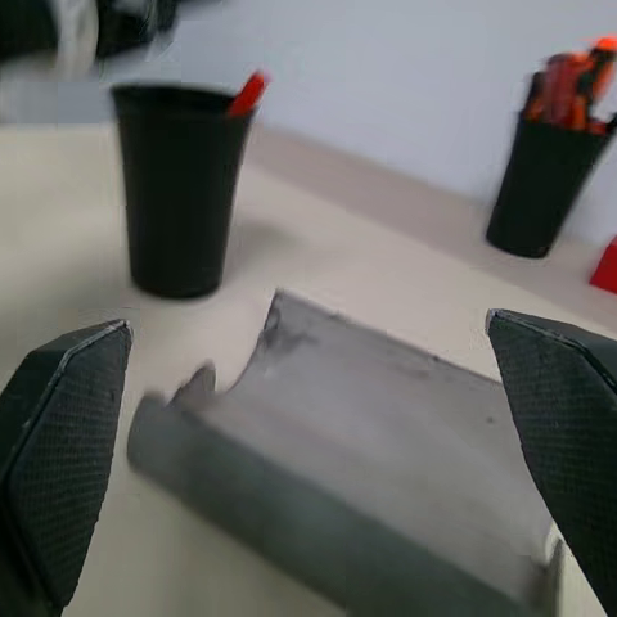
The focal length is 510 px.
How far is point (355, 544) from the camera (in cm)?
15.8
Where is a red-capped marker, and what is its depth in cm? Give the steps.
Pixel: (244, 95)
Endpoints: (234, 116), (265, 74)
Size in the image = √((265 − 234)² + (116 − 74)²) = 52 px
Real size ≈ 2.7 cm
Distance from the camera = focal length × real size / size in the image = 510 × 2.7 / 52 = 26.5 cm
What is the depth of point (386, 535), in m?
0.15
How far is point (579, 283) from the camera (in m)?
0.42
